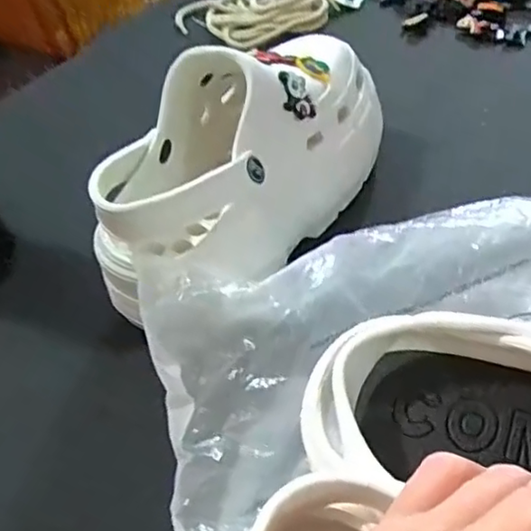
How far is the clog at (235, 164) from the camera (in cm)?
40.4
